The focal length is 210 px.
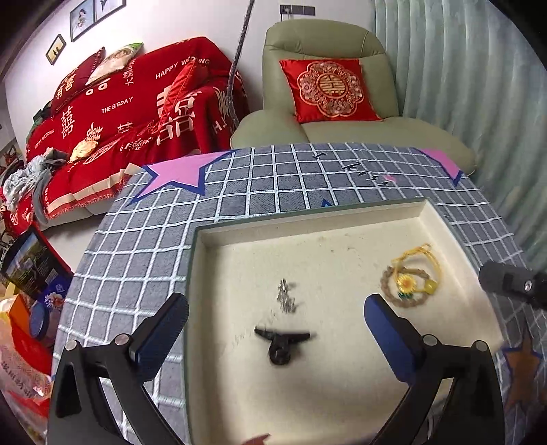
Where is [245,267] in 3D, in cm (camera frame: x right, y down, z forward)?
(-3.0, 3.3, 21.0)

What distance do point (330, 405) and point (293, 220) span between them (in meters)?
0.178

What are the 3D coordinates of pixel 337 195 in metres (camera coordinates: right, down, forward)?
(0.086, -0.055, 0.284)

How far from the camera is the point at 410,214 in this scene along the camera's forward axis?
237 mm

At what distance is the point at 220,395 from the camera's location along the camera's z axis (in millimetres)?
127

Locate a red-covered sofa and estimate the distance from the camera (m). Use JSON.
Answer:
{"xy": [119, 116], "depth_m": 0.997}

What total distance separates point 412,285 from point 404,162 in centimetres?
29.7

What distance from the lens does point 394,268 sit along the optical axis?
0.187 metres

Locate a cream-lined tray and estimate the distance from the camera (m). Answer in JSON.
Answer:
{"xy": [307, 224], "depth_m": 0.225}

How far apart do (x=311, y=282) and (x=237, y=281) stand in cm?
7.2

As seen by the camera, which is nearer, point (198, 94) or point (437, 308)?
point (437, 308)

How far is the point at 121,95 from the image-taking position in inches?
36.50

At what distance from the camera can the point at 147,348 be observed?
0.061 meters

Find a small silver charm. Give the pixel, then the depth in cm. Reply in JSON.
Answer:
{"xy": [287, 298], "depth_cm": 18.3}

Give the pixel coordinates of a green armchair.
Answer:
(324,41)

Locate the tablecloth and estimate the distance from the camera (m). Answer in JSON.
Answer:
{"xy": [239, 191], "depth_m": 0.298}

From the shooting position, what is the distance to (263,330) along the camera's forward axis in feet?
0.509

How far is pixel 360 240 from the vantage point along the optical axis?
224mm

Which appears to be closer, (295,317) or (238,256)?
(295,317)

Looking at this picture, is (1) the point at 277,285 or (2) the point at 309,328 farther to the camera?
(1) the point at 277,285

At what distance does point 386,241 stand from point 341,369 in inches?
5.92

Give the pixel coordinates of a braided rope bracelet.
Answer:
(393, 294)

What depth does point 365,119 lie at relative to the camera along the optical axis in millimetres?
794
